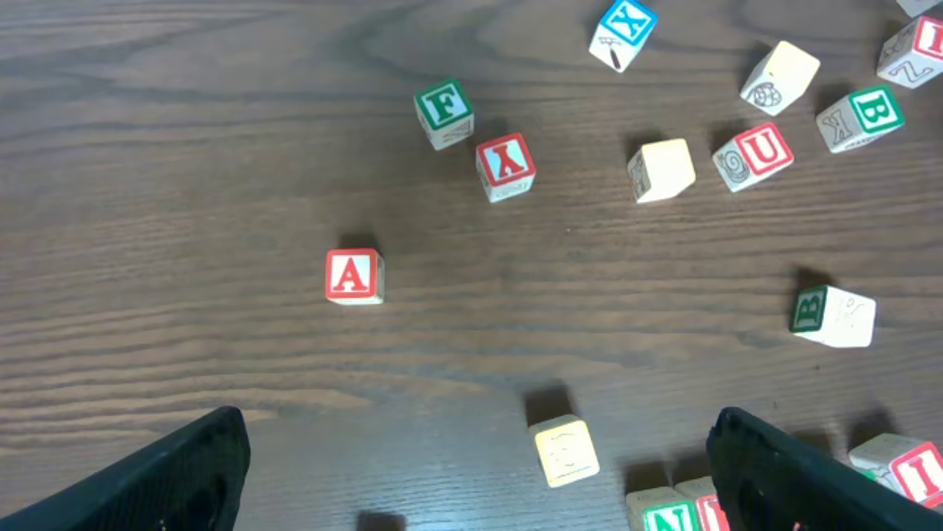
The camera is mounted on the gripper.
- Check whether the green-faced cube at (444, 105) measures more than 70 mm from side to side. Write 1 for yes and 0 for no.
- 0
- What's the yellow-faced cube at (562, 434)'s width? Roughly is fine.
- about 31 mm
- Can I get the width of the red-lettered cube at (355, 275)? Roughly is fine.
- about 34 mm
